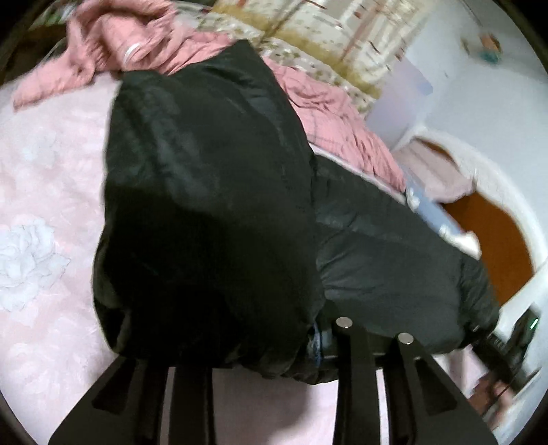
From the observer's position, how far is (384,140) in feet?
4.53

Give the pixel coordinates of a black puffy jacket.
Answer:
(212, 191)

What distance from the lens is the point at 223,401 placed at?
88mm

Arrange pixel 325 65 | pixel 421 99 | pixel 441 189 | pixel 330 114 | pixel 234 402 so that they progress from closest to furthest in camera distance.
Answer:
pixel 234 402 → pixel 330 114 → pixel 441 189 → pixel 325 65 → pixel 421 99

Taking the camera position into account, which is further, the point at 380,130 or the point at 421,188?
the point at 380,130

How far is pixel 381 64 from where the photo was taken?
2.977 ft

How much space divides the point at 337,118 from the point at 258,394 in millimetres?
821

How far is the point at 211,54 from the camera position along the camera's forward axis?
17.27 inches

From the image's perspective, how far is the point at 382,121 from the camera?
127.4 cm

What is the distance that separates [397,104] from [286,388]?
1.74m

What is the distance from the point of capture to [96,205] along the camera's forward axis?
12.8cm

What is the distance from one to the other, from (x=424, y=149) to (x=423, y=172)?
392 mm

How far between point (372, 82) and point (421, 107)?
1.800ft

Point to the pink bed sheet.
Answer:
[45,170]

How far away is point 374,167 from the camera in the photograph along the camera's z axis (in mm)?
686

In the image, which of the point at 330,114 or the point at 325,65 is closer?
the point at 330,114

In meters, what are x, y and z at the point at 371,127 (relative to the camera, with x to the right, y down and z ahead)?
(0.730, -0.749, 1.312)

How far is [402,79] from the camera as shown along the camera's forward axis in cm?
101.6

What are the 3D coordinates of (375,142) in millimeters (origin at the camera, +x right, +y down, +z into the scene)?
(392, -328, 686)
